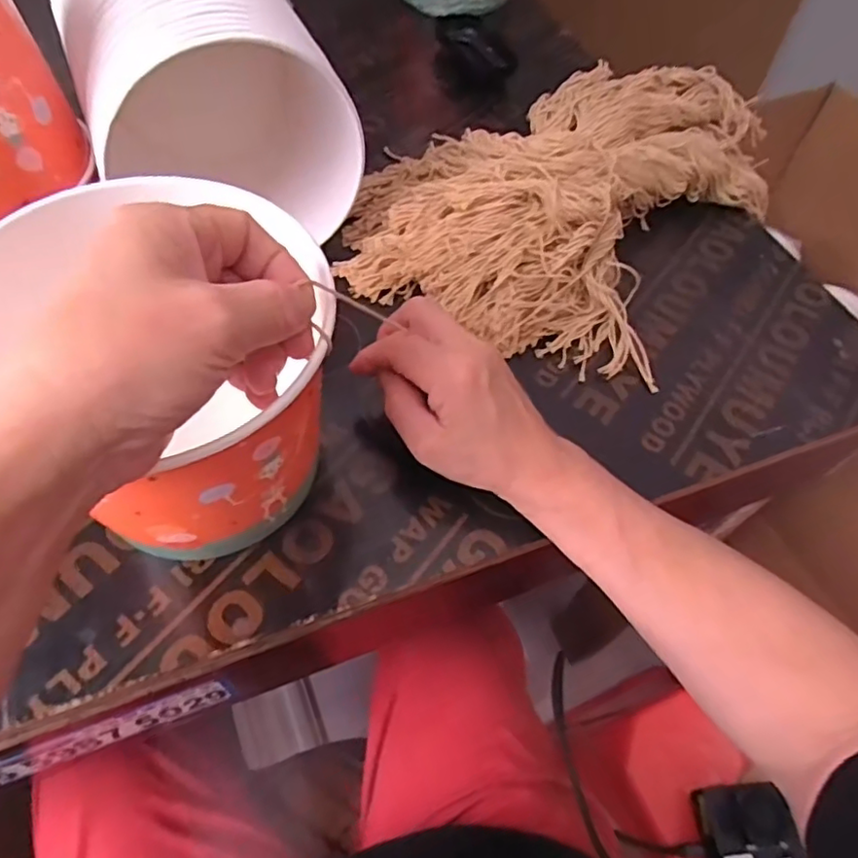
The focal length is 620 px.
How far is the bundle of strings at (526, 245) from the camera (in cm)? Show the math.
Edges: (348, 217), (765, 214)
Actual span ≈ 33.9 cm
Apparent span = √((765 − 348)² + (217 − 214)²) = 417 px
Distance = focal length × actual span ÷ apparent span = 620 × 33.9 ÷ 417 = 50.4 cm
